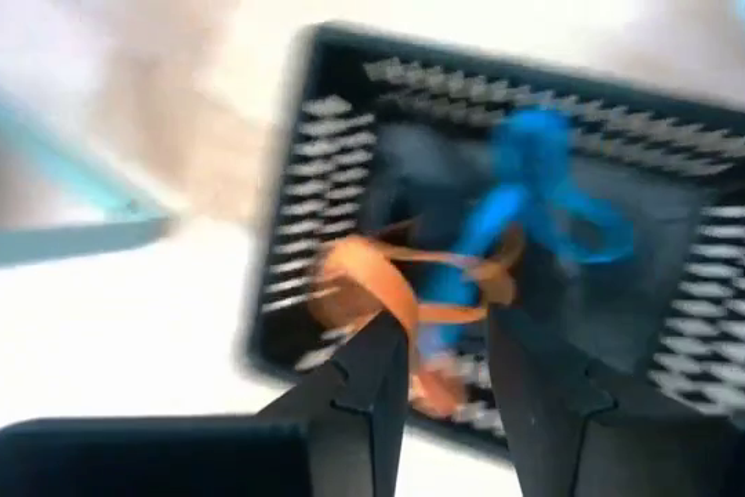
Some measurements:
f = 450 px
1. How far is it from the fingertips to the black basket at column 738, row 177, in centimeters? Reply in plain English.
Straight-line range from the fingertips to the black basket at column 738, row 177: 10.7 centimeters.
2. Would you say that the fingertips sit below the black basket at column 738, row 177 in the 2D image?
Yes.
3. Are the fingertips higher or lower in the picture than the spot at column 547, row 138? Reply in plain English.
In the picture, the fingertips appear lower than the spot at column 547, row 138.
